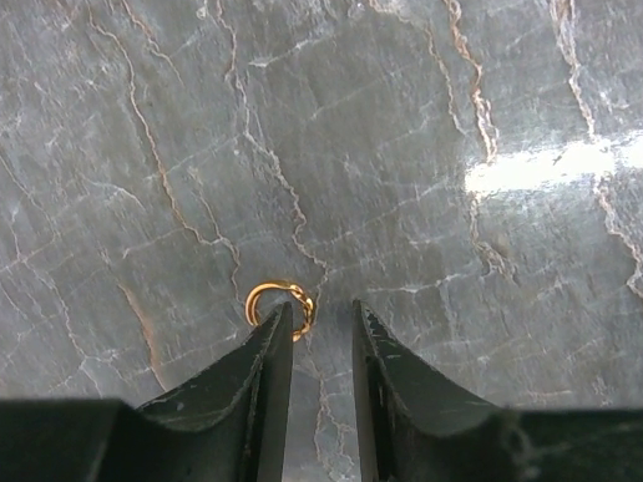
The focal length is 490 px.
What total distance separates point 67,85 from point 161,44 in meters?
0.03

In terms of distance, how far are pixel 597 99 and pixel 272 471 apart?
11.9 cm

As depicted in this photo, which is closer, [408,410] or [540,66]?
[408,410]

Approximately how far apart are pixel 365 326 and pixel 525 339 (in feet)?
0.18

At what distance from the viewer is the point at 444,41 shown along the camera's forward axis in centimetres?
12.5

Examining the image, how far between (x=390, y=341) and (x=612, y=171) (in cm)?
7.6

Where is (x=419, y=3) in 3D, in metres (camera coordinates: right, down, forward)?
(0.025, -0.060, 0.123)

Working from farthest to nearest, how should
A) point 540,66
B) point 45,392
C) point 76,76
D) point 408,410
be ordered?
point 45,392, point 76,76, point 540,66, point 408,410

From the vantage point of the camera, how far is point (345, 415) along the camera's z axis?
0.541 feet

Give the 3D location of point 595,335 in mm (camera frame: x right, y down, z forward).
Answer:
(81, 28, 142)

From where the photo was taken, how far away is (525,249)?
13.8cm

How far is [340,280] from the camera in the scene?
15.0 cm

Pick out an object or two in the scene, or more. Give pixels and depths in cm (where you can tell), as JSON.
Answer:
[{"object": "grey marbled table", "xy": [482, 101], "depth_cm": 12.8}, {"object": "small gold wire ring", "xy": [281, 307]}]

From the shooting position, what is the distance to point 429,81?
129 mm

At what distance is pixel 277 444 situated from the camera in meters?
0.11

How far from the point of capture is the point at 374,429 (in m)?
0.09

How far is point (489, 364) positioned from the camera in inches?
5.92

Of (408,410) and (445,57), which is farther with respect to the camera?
(445,57)
